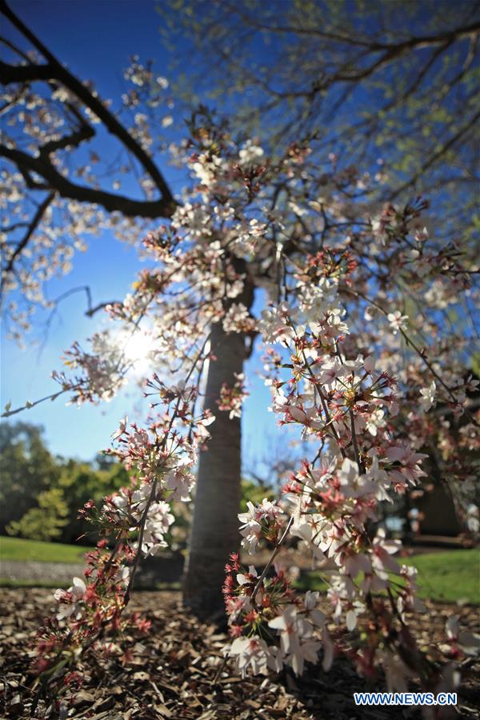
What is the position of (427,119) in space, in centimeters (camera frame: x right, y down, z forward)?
(259, -332, 554)

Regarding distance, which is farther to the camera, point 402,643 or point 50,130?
point 50,130

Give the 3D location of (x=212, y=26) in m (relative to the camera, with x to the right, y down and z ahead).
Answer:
(-0.35, -4.21, 5.07)

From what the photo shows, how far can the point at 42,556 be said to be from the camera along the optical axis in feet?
23.8

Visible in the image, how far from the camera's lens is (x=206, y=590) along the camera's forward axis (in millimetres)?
2969

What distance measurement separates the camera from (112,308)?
2.09 meters

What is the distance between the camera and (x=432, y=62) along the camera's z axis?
515 cm

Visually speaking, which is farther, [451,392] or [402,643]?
[451,392]

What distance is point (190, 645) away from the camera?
2.33m

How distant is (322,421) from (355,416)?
0.11 meters

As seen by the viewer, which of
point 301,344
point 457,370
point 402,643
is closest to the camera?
point 402,643

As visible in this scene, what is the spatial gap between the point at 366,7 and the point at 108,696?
7475 millimetres

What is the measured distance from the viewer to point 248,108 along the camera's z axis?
19.2ft

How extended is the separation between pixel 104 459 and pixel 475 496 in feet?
62.0

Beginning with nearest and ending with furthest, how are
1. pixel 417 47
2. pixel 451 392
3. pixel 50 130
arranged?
pixel 451 392, pixel 417 47, pixel 50 130

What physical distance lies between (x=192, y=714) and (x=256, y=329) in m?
1.62

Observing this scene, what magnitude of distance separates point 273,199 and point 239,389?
128 centimetres

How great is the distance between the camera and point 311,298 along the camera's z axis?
171 centimetres

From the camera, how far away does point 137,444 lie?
141 cm

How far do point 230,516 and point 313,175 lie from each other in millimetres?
2911

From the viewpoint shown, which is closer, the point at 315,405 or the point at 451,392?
the point at 315,405

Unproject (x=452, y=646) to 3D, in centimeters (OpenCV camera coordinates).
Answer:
(51, 68, 96)

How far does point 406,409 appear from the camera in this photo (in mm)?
2682
